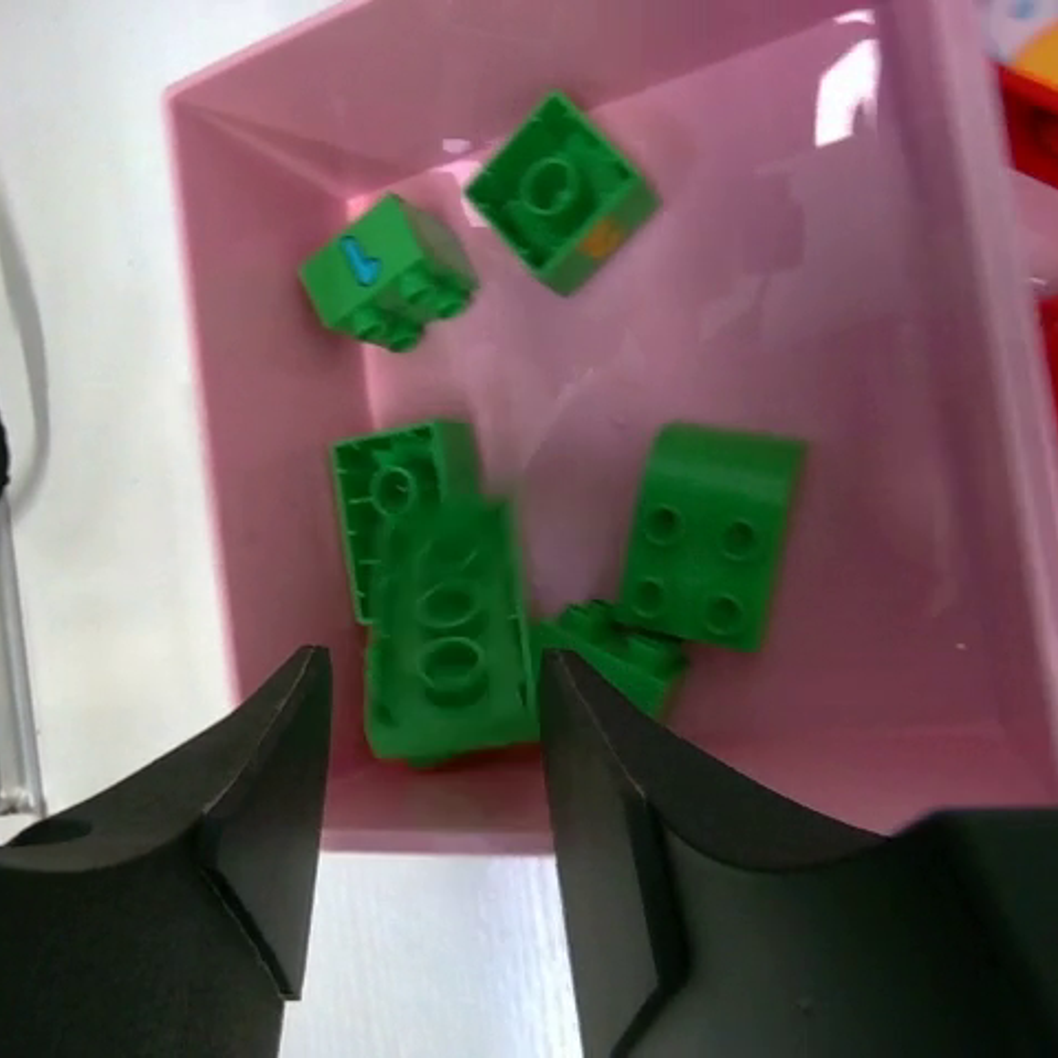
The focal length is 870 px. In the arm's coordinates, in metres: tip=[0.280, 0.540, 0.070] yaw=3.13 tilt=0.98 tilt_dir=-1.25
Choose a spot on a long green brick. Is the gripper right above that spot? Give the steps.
Long green brick: pixel (446, 627)
Where the gripper would land: (505, 651)
Gap right in the picture ≈ -0.013 m
Gap up in the picture ≈ 0.005 m
Picture right, in the arm's axes = (cos(yaw), sin(yaw)) = (cos(3.13), sin(3.13)) = (-1.000, 0.012)
Picture up, in the arm's axes = (-sin(yaw), cos(yaw)) = (-0.012, -1.000)
Move = gap right · picture right + gap up · picture up = -0.013 · (-1.000, 0.012) + 0.005 · (-0.012, -1.000) = (0.013, -0.005) m
Target = tip + move = (0.280, 0.540) + (0.013, -0.005) = (0.293, 0.535) m
Distance to move = √(0.013² + (-0.005)²) = 0.014 m
Lined up (within 0.02 m)? 0.014 < 0.02, so yes
